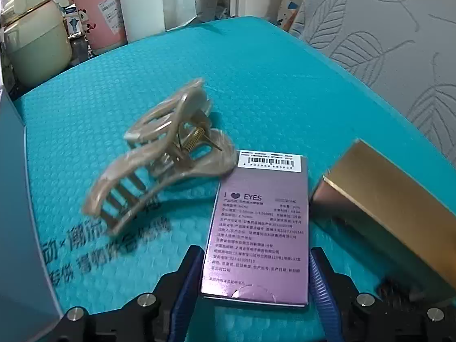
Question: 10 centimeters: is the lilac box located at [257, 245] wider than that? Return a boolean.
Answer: false

